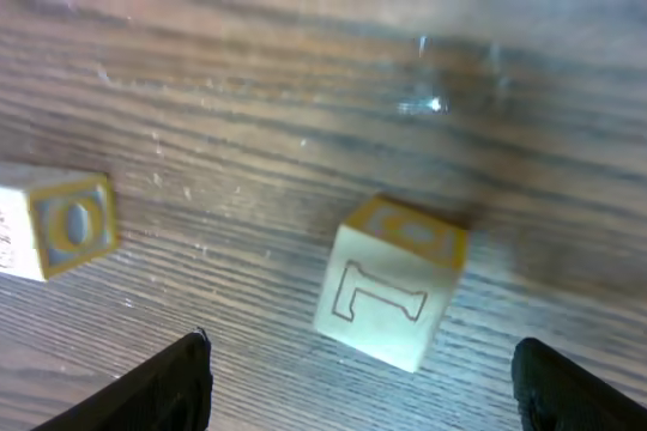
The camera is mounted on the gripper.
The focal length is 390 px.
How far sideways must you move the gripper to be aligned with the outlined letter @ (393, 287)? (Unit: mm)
5 millimeters to the right
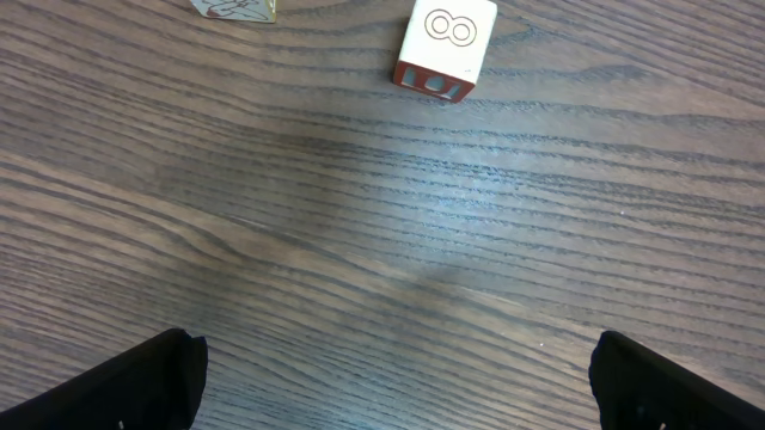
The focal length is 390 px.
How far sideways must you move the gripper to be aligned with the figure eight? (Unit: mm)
23 millimeters to the right
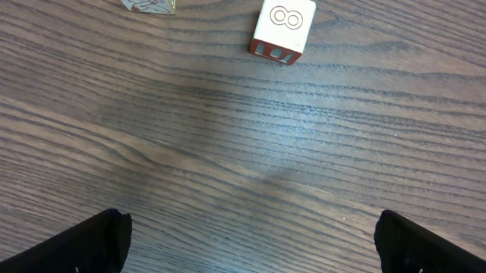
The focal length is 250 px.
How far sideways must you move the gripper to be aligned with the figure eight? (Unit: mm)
23 millimeters to the right
